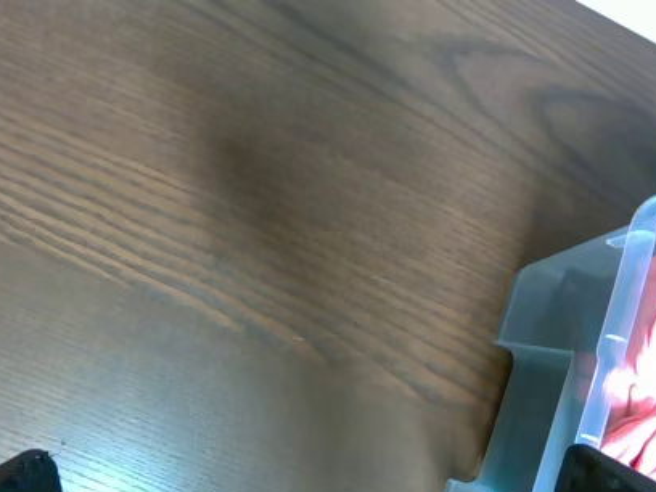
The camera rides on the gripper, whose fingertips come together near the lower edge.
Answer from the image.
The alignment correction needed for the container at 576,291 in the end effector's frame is 17.5 centimeters right and 7.1 centimeters down.
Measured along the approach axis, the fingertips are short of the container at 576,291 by 22.0 centimeters.
